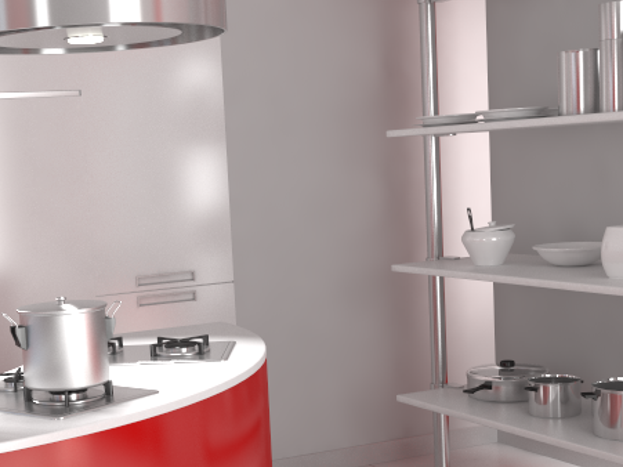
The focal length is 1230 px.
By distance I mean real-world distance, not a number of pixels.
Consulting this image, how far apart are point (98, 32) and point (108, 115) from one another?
207cm

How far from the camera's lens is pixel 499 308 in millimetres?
5144

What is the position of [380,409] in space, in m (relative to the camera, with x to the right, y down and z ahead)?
(0.30, 0.77, 5.39)

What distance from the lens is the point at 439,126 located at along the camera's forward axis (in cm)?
442

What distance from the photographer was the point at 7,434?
2.23 metres

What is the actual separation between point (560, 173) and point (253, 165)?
1.21 meters

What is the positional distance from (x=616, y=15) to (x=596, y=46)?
0.75m

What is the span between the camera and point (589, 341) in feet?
15.4

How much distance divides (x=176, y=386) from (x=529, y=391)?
200 centimetres

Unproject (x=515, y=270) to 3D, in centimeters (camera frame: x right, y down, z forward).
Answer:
(70, 13, 433)

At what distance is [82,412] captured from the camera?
239 cm

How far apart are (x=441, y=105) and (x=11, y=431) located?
3.54 meters

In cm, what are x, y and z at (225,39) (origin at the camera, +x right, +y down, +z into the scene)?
(-35, -77, 497)

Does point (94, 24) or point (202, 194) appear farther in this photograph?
point (202, 194)

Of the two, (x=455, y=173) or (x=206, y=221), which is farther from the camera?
(x=455, y=173)

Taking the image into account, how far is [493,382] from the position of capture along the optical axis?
180 inches

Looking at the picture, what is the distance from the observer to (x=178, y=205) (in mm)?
4892

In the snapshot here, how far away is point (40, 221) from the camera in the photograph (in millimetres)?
4616

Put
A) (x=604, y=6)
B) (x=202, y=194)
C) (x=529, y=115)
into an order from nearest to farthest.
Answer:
(x=604, y=6)
(x=529, y=115)
(x=202, y=194)

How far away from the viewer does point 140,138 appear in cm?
480

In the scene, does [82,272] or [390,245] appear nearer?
[82,272]

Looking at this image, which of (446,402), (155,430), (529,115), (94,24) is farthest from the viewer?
(446,402)

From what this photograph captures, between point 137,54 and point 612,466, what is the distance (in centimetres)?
251
